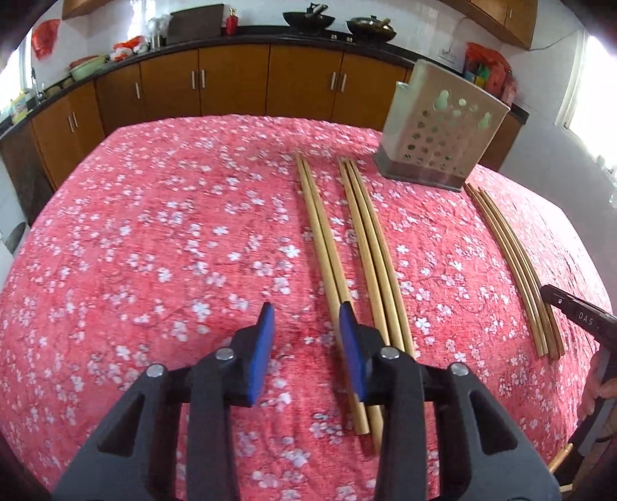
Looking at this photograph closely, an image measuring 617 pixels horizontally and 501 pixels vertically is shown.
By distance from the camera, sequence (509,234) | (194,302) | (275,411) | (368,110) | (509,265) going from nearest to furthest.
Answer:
1. (275,411)
2. (194,302)
3. (509,265)
4. (509,234)
5. (368,110)

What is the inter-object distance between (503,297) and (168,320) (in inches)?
10.97

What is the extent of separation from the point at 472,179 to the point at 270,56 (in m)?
1.14

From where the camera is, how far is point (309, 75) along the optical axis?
39.18 inches

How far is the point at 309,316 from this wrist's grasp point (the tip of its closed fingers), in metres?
0.01

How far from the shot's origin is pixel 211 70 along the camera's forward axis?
89.4 centimetres

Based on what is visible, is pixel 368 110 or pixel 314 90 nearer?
pixel 314 90

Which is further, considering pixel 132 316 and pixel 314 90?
pixel 314 90

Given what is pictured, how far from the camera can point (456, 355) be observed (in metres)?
0.13

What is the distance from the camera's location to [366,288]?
0.518 ft

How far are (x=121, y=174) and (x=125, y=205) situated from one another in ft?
0.24

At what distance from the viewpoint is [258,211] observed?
0.621 ft

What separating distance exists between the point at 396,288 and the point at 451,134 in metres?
0.19

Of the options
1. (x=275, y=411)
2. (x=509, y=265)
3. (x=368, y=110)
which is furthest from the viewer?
(x=368, y=110)

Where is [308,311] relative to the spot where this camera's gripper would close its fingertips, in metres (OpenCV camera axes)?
(0.001, 0.002, 0.012)

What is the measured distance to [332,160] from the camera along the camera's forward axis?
25.8 cm

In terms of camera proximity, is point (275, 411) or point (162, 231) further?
point (162, 231)

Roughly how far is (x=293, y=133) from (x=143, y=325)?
0.28m

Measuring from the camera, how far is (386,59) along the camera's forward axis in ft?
2.99

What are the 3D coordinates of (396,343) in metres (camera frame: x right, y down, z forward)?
(0.054, 0.056, 0.129)

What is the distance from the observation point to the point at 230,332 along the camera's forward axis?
0.13 m

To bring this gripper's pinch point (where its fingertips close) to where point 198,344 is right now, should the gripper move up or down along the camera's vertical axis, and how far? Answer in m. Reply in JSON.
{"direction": "down", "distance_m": 0.018}

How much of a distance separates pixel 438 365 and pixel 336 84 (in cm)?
134.0

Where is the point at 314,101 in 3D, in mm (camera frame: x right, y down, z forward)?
(36, -831, 1120)

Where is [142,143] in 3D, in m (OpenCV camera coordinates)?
(-0.234, -0.154, 0.249)

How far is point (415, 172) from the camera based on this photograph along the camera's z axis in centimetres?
24.7

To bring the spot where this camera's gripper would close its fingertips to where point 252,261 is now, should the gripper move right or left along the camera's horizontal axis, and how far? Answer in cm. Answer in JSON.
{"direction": "left", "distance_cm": 3.7}
